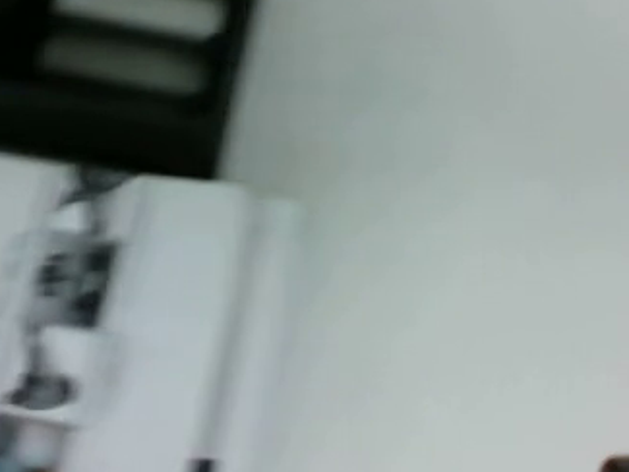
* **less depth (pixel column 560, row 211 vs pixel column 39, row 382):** Pixel column 39, row 382
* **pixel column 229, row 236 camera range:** 31.8 cm
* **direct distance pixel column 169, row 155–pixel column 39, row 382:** 7.5 cm
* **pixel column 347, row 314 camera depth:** 40.4 cm
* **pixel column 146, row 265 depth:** 31.3 cm
